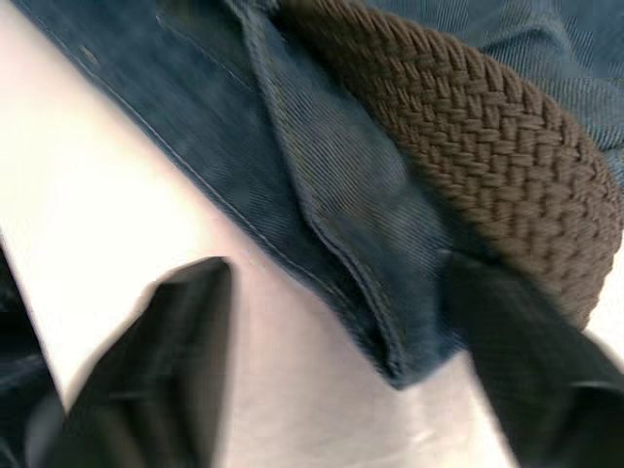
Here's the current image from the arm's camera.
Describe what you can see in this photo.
Dark blue denim fabric with stitched edges lies on a pale surface, next to a brown woven strap that looks like a belt. Two blurry dark gripper fingers reach in from the bottom, and there is another dark area at the left edge.

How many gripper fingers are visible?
Two.

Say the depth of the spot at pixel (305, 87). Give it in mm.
Approximately 117 mm.

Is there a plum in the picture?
No, there isn't one.

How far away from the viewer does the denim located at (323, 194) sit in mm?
Approximately 107 mm.

